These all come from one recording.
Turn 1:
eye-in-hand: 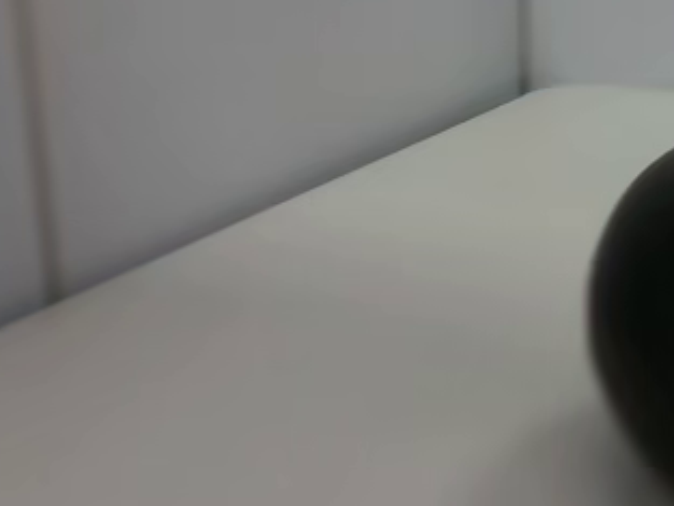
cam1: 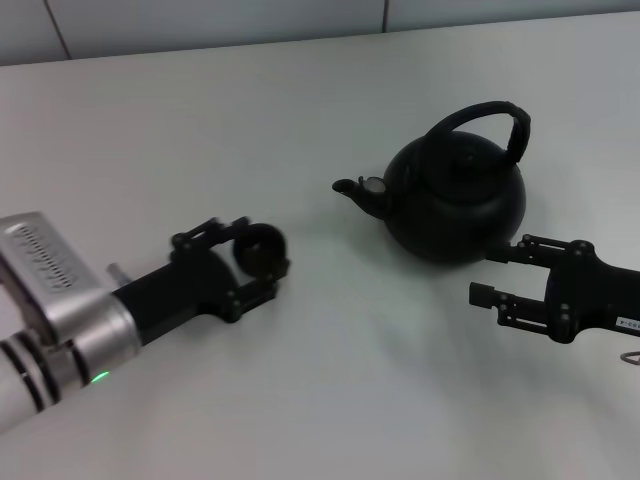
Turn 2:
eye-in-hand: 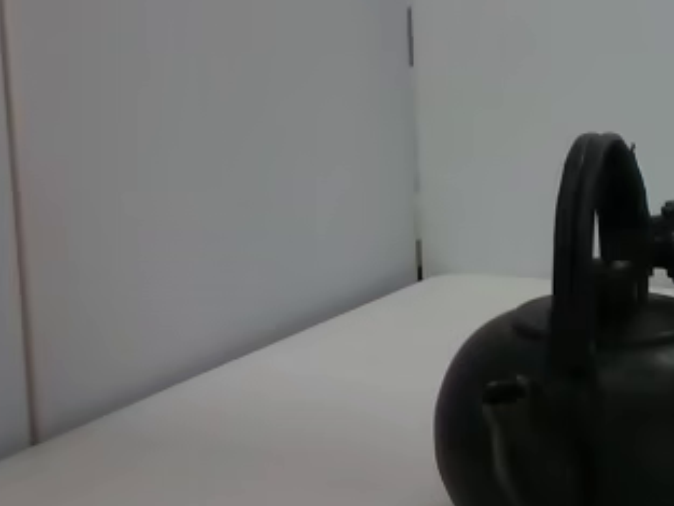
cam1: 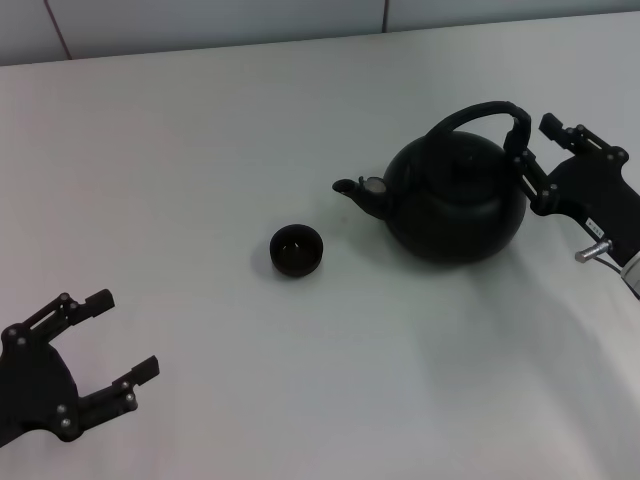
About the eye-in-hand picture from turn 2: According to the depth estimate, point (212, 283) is 30.5 inches from the camera.
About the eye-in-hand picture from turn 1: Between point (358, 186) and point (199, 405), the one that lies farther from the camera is point (358, 186).
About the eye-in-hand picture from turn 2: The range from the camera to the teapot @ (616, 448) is 17.0 inches.
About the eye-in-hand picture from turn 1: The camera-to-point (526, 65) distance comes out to 32.1 inches.
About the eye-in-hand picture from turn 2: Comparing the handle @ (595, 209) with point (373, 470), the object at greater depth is point (373, 470).
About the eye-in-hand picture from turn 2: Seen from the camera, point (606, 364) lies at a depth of 17.5 inches.
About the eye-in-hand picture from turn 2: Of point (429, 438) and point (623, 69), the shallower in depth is point (429, 438).
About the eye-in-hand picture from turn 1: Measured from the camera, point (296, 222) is 23.3 inches away.
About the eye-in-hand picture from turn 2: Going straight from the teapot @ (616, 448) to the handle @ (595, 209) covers 3.9 inches.
